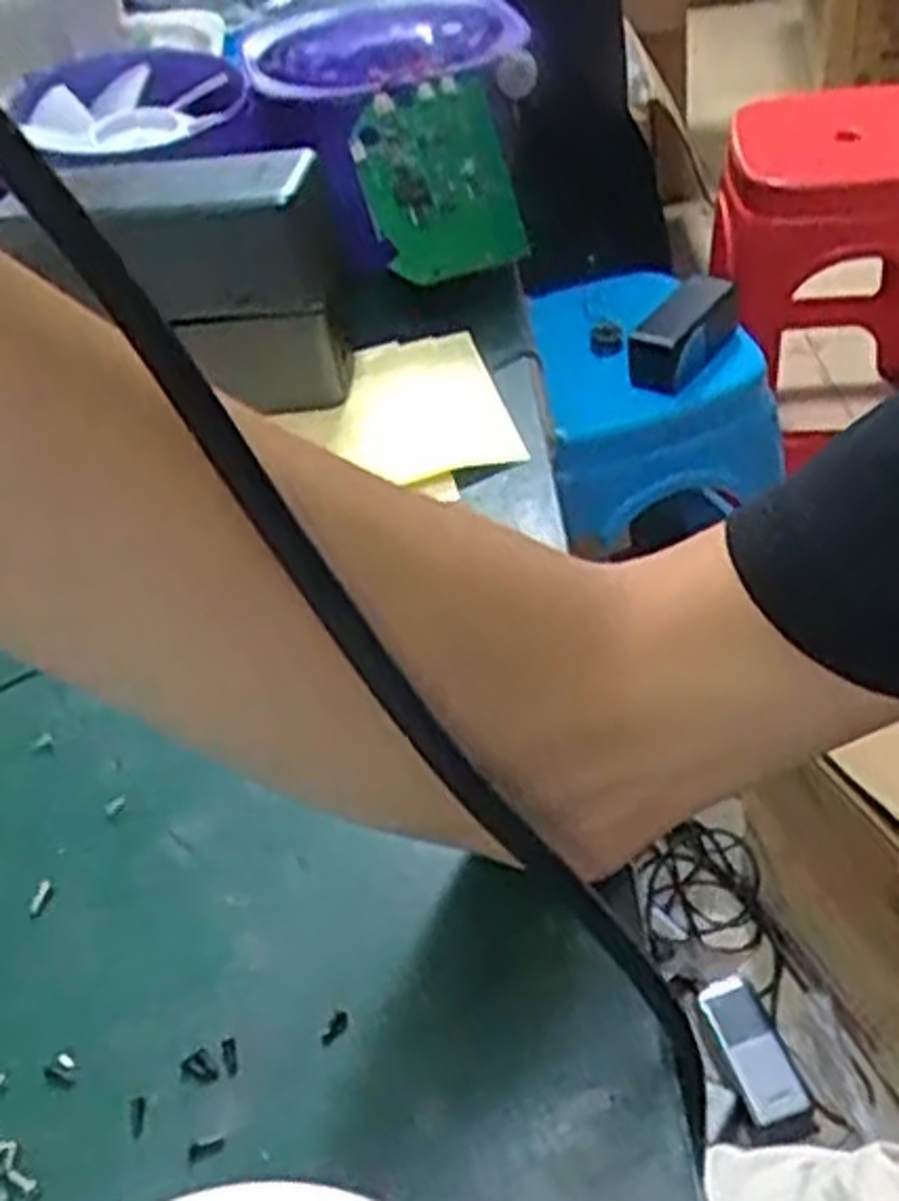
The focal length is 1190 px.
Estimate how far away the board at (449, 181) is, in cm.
56.1
